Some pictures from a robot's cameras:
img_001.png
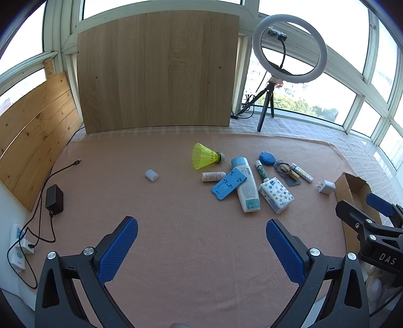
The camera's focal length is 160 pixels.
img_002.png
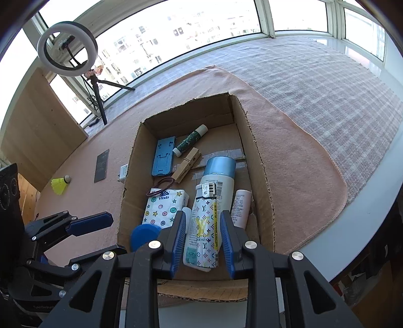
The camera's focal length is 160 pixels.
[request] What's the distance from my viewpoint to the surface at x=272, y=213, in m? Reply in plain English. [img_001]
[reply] About 0.313 m.
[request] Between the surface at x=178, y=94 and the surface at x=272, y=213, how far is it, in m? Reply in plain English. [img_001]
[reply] My estimate is 0.432 m.
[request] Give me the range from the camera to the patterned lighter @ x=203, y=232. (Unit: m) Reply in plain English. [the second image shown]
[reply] I'd estimate 0.157 m.
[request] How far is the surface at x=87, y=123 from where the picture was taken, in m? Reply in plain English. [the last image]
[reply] Around 0.549 m.
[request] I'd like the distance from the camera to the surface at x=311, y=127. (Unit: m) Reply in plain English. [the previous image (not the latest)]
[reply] I'd estimate 0.648 m.
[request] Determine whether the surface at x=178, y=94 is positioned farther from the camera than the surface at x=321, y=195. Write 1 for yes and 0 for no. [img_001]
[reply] 1
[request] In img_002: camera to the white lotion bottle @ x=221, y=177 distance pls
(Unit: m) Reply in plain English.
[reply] Roughly 0.189 m from the viewpoint.
